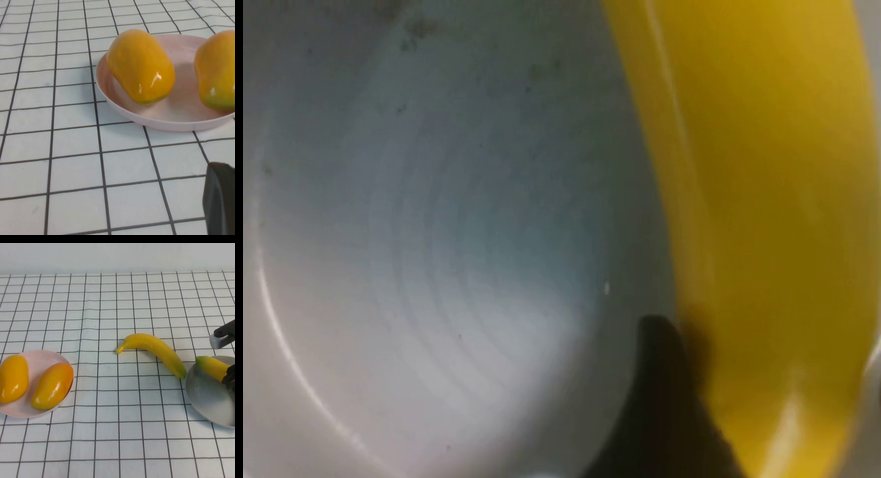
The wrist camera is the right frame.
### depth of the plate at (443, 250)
Roughly 5.6 in from the viewpoint.

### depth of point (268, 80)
Roughly 4.9 in from the viewpoint.

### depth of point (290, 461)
Roughly 6.0 in from the viewpoint.

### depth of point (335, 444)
Roughly 5.9 in from the viewpoint.

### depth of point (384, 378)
Roughly 5.8 in from the viewpoint.

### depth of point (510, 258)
Roughly 5.7 in from the viewpoint.

